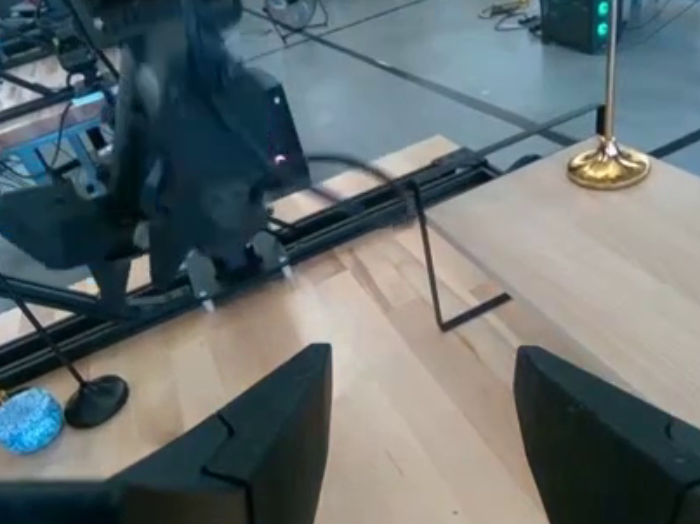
The z-distance from the camera to pixel (685, 349) is thirty-one centimetres.
The distance from pixel (636, 311) to pixel (666, 68) is three hundred twenty-five centimetres.
The Euclidean distance from pixel (442, 52) to pixel (620, 504) measures four hundred twenty-five centimetres.
The difference in camera distance, pixel (442, 52) minus pixel (636, 311), is three hundred sixty-four centimetres.
Pixel (666, 68) appears at a camera distance of two hundred ninety-nine centimetres.
Going straight from pixel (6, 472) to pixel (685, 349) covers sixty-two centimetres.
Pixel (620, 504) lies at roughly seven centimetres from the camera.
